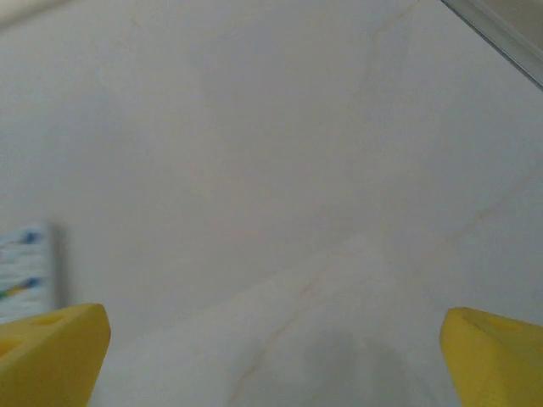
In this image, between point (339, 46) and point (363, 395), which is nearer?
point (363, 395)

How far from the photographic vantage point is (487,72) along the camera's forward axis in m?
0.234

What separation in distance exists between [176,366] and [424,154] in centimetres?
19.9

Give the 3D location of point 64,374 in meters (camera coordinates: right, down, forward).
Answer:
(-0.047, 0.040, 0.076)

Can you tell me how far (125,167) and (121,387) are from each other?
14.8 cm

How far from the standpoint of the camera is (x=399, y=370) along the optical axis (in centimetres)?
16.9

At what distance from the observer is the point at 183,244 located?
21.6 centimetres

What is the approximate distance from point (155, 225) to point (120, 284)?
44 mm

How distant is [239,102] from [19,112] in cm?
20.2

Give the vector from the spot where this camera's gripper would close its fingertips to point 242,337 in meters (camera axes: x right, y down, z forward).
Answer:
(-0.017, 0.042, 0.093)

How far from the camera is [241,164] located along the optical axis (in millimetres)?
235

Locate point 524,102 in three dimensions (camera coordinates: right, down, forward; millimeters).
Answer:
(170, -68, 220)

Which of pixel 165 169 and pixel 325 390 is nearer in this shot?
pixel 325 390

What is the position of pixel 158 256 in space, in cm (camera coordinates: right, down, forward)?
(-7.2, 3.4, 21.6)

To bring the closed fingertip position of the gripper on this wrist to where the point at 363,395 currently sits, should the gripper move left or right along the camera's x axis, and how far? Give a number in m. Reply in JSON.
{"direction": "right", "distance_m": 0.046}

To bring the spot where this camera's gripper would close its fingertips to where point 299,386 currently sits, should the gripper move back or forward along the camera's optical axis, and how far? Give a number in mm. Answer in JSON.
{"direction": "forward", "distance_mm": 79}

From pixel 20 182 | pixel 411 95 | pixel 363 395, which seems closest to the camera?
pixel 363 395

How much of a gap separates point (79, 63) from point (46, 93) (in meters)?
0.041

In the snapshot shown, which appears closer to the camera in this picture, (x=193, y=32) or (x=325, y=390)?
(x=325, y=390)

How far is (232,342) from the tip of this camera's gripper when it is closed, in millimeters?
105

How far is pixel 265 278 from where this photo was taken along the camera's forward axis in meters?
0.199

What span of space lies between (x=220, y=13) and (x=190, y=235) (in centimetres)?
21.5

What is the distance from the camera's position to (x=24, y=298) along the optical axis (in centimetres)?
19.8

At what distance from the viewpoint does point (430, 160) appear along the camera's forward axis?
0.213 metres

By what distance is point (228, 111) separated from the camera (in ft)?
0.841

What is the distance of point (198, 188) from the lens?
23.2cm

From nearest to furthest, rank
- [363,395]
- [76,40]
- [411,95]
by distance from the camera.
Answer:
[363,395]
[411,95]
[76,40]
